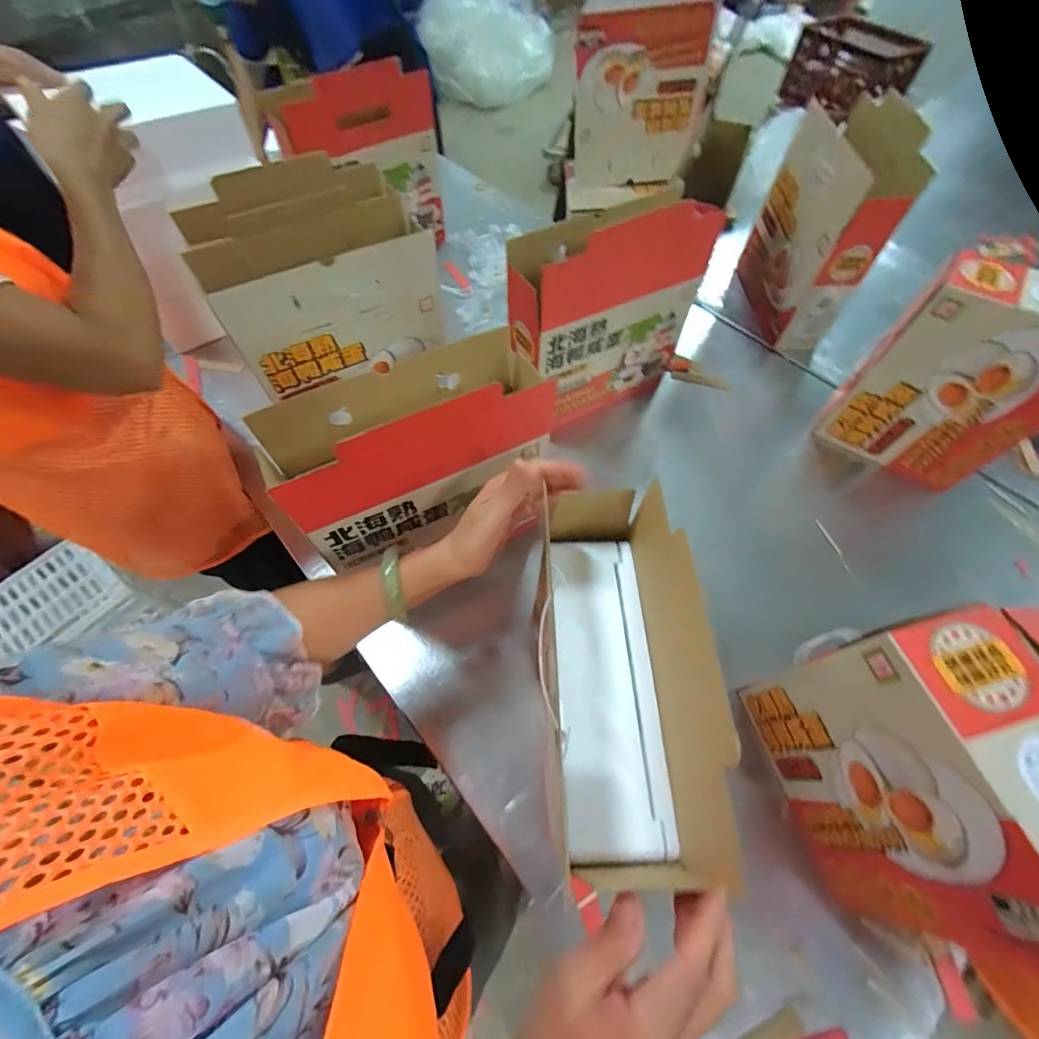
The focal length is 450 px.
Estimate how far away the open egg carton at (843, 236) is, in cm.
78.2
